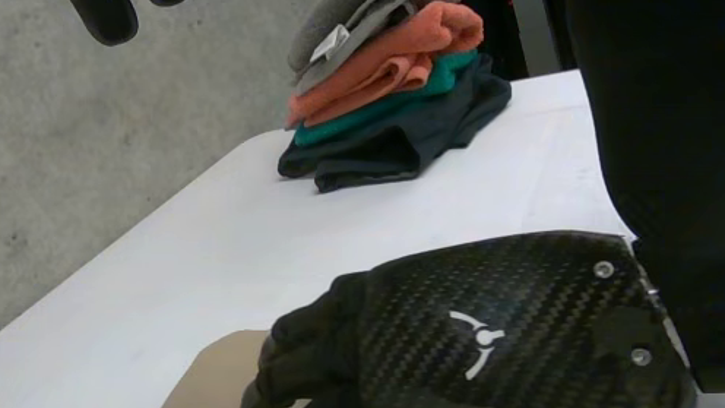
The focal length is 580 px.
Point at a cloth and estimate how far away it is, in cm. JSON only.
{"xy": [393, 63], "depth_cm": 59.5}
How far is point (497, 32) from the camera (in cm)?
178.6
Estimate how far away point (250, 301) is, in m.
0.478
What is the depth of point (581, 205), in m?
0.438
